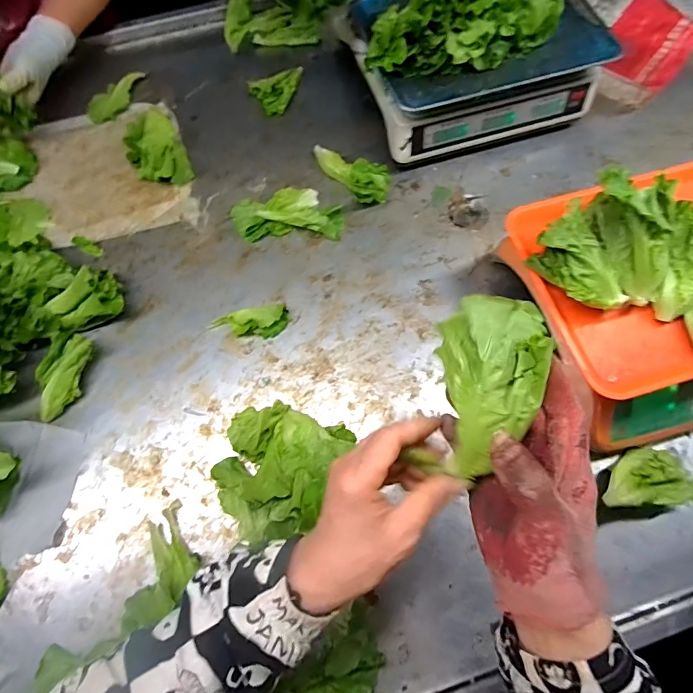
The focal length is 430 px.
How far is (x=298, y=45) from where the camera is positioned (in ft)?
2.46

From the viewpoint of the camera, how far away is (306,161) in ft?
2.27

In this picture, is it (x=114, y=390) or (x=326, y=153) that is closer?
(x=114, y=390)

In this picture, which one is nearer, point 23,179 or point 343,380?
point 343,380

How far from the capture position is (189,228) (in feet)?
2.09

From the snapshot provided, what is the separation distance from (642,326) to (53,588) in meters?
0.70

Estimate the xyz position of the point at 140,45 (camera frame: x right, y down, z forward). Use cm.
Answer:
(-36.5, -53.4, 76.2)

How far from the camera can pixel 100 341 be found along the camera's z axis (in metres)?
0.58

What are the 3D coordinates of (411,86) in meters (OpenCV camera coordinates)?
(0.088, -0.355, 0.597)

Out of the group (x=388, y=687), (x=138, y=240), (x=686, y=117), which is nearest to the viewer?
(x=388, y=687)

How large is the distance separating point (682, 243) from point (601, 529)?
326 millimetres

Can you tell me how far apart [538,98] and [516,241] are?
0.30 metres

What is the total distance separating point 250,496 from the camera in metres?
0.45

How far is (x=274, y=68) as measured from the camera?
29.84 inches

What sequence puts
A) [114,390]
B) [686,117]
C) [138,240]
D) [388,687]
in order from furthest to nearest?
[686,117]
[138,240]
[114,390]
[388,687]

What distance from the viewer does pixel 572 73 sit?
24.64 inches

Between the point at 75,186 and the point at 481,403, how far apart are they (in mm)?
700

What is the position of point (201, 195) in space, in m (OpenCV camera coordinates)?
(-0.220, -0.228, 0.652)

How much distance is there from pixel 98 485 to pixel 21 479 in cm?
9.3

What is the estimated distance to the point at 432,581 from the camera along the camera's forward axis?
1.557ft

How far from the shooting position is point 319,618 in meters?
0.29

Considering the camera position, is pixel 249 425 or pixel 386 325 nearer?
pixel 249 425

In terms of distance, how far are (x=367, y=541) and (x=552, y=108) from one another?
2.265 feet
